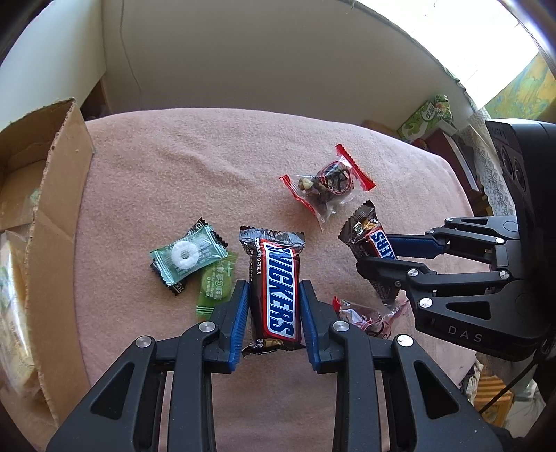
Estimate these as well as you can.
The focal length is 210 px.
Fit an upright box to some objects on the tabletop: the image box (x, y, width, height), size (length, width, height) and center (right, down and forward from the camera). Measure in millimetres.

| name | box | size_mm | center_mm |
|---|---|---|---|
| red clear candy wrapper | [279, 144, 97, 86] | [75, 56, 30] | [45, -39, 182] |

